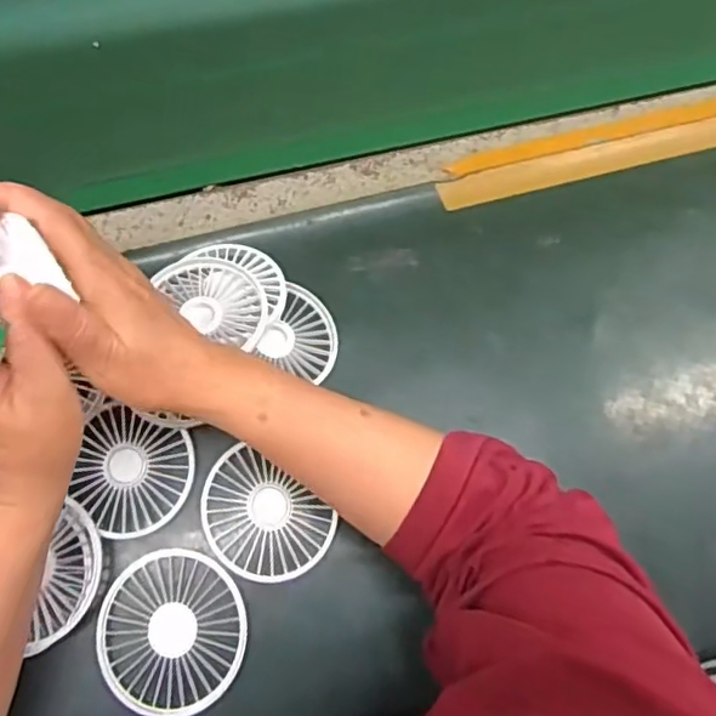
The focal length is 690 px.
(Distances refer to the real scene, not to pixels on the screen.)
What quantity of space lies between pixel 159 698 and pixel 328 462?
183mm

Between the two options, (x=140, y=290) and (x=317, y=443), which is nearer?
(x=140, y=290)

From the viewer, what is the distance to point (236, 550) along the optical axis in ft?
1.491

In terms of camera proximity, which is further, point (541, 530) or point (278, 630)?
point (278, 630)

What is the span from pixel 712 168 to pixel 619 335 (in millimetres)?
171

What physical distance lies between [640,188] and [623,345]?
0.134 m

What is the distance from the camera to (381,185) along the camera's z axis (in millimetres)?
533

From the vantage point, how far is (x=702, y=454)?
516 mm

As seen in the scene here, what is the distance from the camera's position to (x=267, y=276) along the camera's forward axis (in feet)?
1.565

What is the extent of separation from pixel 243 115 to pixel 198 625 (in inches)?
18.69

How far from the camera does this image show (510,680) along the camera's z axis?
0.290 meters

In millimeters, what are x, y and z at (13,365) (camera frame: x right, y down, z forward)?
(-162, 2, 304)

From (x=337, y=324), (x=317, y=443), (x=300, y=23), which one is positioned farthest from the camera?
(x=300, y=23)

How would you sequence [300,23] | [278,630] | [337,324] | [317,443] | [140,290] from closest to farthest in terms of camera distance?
[140,290], [317,443], [278,630], [337,324], [300,23]

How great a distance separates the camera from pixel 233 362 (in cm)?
36.4

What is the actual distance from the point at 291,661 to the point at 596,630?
0.189 m

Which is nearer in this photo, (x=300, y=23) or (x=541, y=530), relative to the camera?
(x=541, y=530)

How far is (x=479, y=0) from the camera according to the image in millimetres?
641

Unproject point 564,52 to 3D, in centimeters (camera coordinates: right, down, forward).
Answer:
(19.5, -29.9, 65.4)

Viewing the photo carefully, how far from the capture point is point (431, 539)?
401 mm

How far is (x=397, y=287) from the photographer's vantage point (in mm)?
516

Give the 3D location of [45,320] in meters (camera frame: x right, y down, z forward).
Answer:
(-0.141, -0.018, 0.291)

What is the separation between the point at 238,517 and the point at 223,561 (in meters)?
0.027
